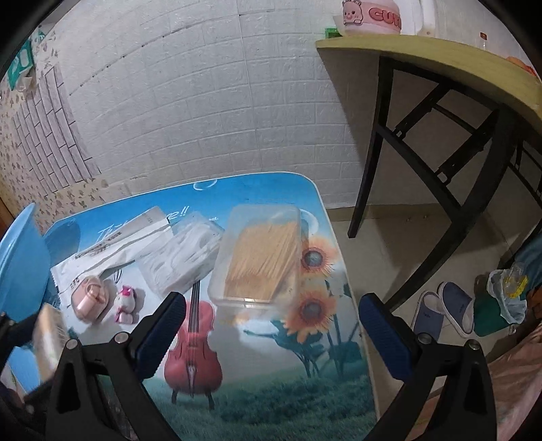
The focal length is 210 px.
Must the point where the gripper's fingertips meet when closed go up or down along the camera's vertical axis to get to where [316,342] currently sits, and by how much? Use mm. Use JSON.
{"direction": "down", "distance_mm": 39}

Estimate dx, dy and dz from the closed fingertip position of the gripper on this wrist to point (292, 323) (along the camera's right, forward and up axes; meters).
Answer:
(0.013, 0.008, -0.029)

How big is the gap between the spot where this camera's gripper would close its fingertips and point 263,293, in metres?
0.02

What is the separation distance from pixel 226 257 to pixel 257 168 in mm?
620

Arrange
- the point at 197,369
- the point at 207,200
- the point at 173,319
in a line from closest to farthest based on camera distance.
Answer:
the point at 173,319
the point at 197,369
the point at 207,200

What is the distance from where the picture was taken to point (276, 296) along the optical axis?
143mm

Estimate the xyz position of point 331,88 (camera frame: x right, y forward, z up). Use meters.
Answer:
(0.179, 0.498, 0.438)

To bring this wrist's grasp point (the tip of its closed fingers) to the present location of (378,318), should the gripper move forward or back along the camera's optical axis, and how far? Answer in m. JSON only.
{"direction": "back", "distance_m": 0.048}

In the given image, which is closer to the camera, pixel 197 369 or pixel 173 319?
pixel 173 319

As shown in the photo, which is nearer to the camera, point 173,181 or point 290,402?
point 290,402

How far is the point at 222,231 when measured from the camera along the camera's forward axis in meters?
0.18

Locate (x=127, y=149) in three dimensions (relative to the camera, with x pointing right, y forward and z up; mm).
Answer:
(-550, 600, 315)

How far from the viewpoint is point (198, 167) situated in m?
0.70

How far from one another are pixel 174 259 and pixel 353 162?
72.7 centimetres

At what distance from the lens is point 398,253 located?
80.4cm

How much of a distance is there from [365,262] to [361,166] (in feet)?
1.29

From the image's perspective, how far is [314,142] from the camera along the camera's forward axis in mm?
650

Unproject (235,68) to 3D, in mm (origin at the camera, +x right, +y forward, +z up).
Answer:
(-104, 447, 468)

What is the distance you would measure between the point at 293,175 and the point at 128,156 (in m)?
0.72

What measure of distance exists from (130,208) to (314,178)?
0.66 m

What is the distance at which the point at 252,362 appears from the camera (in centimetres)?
12.1

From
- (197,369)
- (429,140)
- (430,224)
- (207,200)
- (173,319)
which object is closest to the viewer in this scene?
(173,319)

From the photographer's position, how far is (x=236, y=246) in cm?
16.2

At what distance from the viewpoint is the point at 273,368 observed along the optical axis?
0.12m

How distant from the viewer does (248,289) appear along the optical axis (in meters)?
0.14

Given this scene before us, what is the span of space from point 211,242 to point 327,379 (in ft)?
0.46

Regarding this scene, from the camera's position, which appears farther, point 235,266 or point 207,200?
point 207,200
